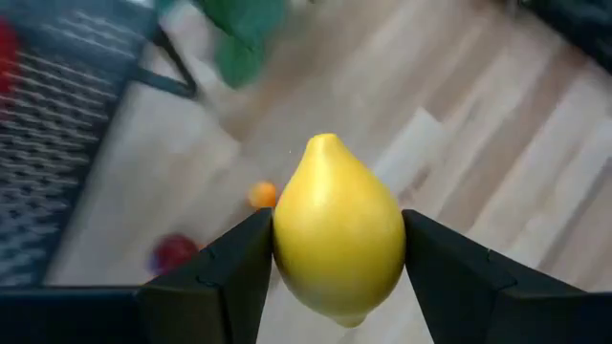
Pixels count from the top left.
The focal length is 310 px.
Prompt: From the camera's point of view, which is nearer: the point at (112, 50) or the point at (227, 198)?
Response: The point at (112, 50).

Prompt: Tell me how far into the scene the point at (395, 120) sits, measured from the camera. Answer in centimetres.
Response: Approx. 36.6 centimeters.

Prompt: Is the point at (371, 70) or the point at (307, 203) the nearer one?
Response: The point at (307, 203).

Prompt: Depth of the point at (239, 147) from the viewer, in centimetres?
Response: Approx. 34.7 centimeters.

